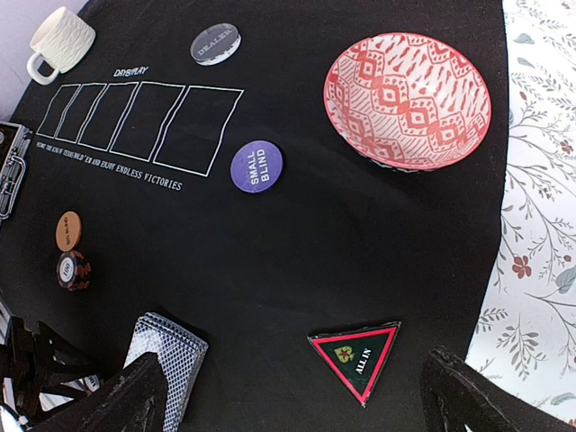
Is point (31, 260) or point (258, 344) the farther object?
point (31, 260)

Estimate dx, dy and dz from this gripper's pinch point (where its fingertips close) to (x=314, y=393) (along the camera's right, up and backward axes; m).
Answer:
(0.017, -0.082, -0.109)

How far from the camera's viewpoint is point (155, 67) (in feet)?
1.08

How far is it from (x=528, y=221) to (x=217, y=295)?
0.26 metres

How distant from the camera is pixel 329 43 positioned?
275 millimetres

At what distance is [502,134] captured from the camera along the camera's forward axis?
0.702 ft

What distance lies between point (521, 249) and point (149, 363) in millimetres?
251

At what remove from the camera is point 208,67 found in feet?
1.00

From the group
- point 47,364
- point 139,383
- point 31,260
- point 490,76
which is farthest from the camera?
point 31,260

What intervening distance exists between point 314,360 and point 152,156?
24.6cm

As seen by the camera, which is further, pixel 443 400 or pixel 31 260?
pixel 31 260

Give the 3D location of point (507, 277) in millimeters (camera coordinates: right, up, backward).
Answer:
(165, -48, -190)

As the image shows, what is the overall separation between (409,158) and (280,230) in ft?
0.37

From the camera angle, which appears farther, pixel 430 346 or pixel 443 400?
pixel 430 346

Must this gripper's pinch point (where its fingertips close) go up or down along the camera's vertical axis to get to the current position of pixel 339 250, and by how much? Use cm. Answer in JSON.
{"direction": "up", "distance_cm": 2.5}

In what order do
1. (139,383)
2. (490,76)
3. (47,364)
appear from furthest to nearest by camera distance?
(490,76) > (47,364) > (139,383)

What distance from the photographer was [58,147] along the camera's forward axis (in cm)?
34.9

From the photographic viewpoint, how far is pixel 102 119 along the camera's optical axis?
0.33m

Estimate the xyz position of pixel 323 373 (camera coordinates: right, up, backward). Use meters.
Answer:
(0.025, -0.118, -0.205)

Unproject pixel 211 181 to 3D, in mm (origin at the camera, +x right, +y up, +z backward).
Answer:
(-70, 29, -266)

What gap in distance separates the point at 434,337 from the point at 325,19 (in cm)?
32.0

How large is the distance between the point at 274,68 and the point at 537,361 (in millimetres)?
353

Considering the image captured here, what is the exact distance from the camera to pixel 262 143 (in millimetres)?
261

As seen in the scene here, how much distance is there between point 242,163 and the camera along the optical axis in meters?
0.26

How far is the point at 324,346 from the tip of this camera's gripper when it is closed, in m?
0.12

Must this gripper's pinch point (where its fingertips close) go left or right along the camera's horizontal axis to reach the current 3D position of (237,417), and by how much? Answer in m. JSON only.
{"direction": "left", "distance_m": 0.044}

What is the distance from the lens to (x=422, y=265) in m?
0.21
